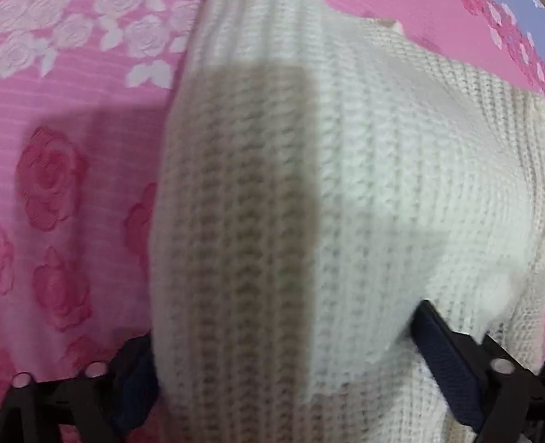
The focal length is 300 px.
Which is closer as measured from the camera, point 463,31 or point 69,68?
point 69,68

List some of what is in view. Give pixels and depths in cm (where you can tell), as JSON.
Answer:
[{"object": "small white knitted sweater", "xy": [298, 195], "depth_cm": 7.3}, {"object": "pink rose-patterned bedspread", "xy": [27, 96]}]

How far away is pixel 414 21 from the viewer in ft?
0.586

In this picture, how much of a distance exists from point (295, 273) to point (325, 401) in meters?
0.041

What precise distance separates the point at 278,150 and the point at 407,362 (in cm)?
8.4

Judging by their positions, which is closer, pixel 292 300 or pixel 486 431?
pixel 486 431

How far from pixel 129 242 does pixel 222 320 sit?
0.055 meters

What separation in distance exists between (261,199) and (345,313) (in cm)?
3.7

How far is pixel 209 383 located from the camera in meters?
0.075

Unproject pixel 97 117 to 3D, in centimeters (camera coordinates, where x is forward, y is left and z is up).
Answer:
(10.1, 7.0, 4.0)

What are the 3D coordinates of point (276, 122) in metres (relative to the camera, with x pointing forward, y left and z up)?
(0.074, -0.001, 0.025)

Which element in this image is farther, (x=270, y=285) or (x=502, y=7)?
(x=502, y=7)

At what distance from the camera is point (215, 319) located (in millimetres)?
75

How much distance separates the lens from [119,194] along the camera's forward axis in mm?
106

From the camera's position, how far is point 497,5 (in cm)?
26.5

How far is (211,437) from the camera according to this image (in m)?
0.076

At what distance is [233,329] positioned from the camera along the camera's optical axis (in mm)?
74

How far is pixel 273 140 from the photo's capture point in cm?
7.4
